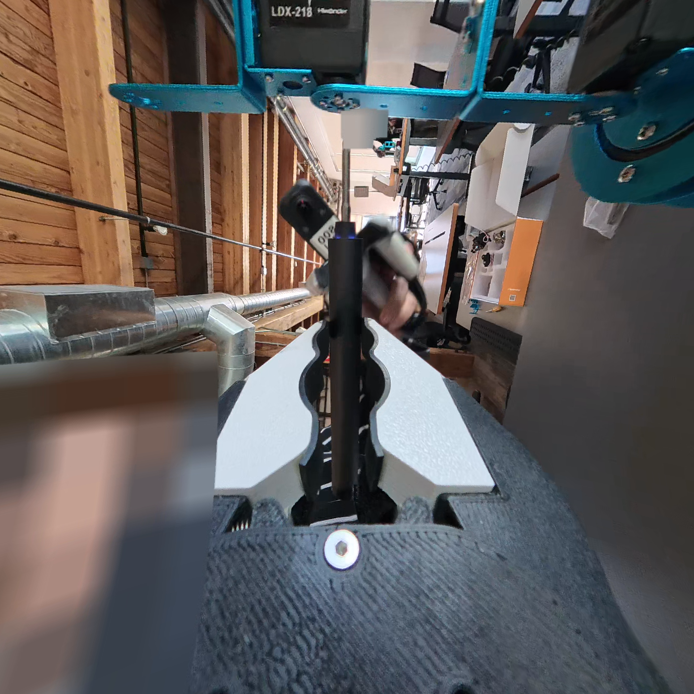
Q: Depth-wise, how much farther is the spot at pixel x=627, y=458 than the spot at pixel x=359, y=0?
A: 8.9 centimetres.
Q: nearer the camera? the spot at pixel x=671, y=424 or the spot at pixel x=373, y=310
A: The spot at pixel x=671, y=424.
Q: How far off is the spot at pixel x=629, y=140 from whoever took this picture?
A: 11.6 centimetres.
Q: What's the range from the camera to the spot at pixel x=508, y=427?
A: 34.7 centimetres.
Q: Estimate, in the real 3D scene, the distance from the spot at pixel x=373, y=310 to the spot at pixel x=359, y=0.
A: 19.2 centimetres.
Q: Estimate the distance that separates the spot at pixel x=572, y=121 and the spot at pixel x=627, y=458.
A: 19.9 centimetres.
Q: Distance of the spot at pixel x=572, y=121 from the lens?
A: 12.3 centimetres.
